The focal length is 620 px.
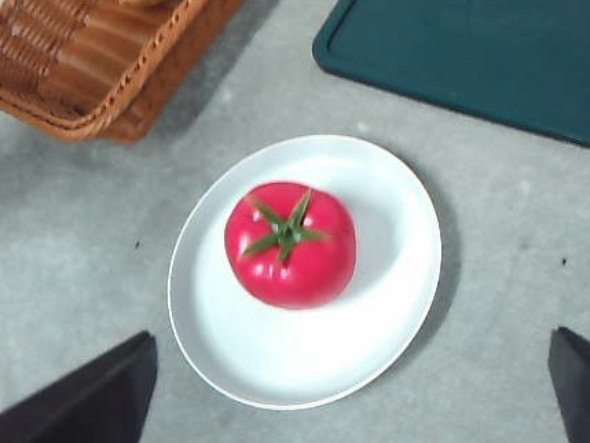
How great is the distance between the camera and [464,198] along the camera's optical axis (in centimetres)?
39.5

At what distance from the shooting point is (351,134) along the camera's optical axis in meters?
0.45

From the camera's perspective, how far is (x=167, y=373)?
0.42m

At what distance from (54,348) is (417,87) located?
318 mm

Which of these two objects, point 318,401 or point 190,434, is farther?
point 190,434

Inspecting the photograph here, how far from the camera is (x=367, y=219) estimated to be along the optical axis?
41.0cm

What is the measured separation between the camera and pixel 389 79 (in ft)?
1.46

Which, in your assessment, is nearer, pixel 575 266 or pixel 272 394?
pixel 575 266

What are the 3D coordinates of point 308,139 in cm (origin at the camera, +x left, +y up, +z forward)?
(-1.0, 5.8, 43.6)

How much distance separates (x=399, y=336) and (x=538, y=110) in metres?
0.17

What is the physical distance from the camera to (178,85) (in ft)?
1.72

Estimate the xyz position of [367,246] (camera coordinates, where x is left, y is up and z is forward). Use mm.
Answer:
(-47, -17, 402)

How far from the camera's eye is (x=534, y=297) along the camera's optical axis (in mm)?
353

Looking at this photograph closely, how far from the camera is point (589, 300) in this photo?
341 mm

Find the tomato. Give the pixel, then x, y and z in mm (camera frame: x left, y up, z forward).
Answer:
[290,244], at (2, -13, 359)

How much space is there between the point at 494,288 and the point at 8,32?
0.46 meters

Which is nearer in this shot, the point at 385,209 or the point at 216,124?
the point at 385,209

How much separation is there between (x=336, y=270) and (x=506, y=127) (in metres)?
0.15
